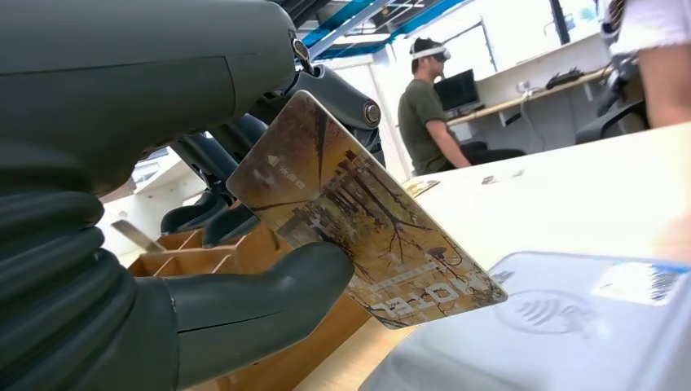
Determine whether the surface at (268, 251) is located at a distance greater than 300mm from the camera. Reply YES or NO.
NO

